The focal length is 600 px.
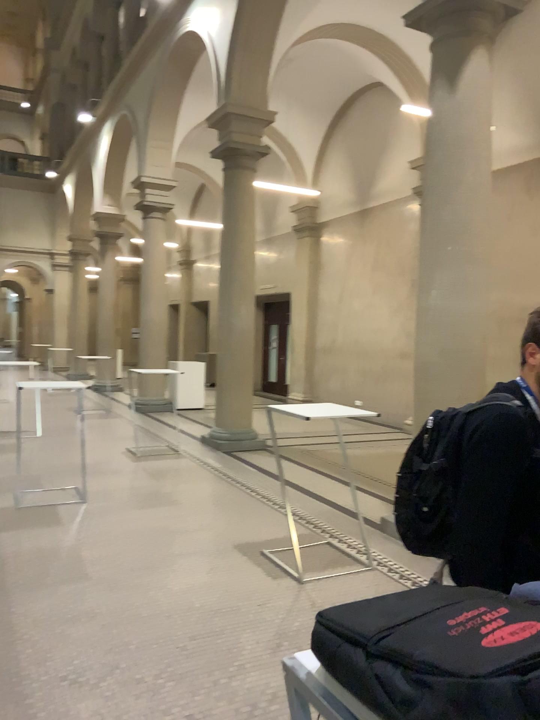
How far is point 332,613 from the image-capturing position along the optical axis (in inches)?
36.7

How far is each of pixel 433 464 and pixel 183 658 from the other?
6.29 ft

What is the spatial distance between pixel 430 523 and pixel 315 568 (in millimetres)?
2587

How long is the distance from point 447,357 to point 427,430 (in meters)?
2.94

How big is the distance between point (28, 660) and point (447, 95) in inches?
180

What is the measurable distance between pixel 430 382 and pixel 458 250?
103cm

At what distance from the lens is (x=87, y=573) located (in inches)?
154

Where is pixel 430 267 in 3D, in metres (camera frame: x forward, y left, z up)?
(4.59, -1.24, 0.65)

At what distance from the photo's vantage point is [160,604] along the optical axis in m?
3.51

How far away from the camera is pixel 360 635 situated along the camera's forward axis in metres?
0.85

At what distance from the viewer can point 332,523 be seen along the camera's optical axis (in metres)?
4.74

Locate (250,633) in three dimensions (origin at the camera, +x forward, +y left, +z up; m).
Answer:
(3.22, 0.10, -1.51)

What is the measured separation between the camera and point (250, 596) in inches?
144

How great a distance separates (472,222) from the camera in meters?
4.57

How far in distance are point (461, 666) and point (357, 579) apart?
3456 millimetres

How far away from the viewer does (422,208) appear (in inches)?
183

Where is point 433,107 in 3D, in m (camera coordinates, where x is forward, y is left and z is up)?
(4.63, -1.27, 1.89)

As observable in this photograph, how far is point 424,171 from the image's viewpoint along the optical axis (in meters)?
4.63
